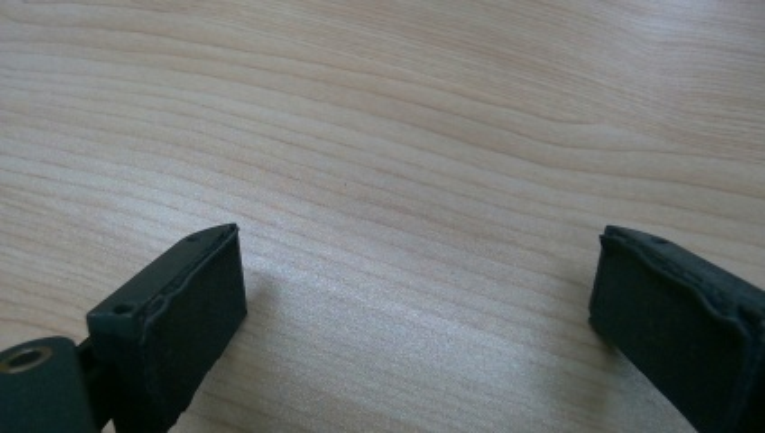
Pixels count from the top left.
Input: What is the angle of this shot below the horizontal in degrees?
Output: 64
